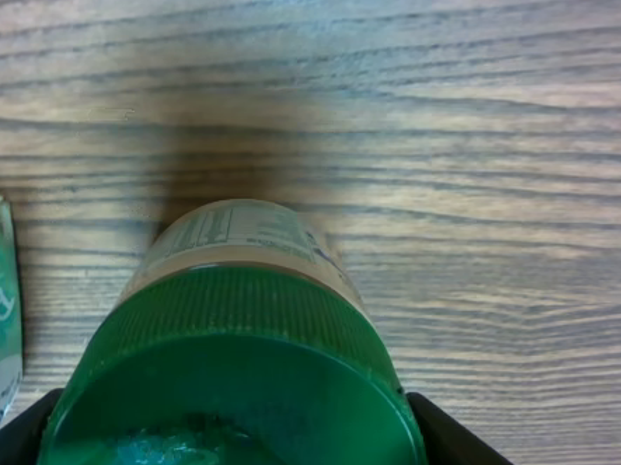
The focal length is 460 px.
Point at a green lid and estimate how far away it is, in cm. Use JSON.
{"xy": [234, 350], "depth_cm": 6.8}
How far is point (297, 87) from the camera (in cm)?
13.4
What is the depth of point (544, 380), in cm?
16.4
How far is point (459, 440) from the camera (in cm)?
7.1
